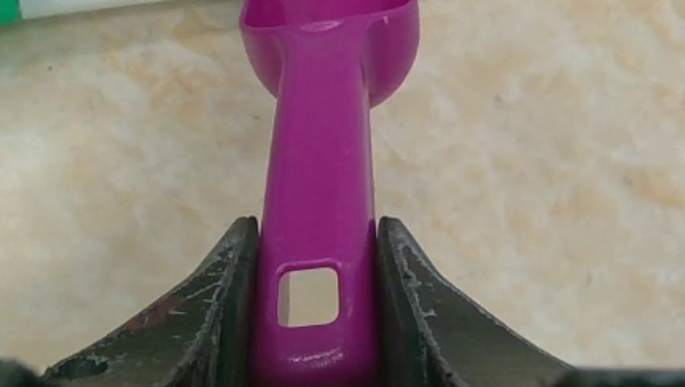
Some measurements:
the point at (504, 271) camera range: 401 mm
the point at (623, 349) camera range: 398 mm
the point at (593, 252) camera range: 423 mm
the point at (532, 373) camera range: 73 mm
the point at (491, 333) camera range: 88 mm
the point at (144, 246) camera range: 353 mm
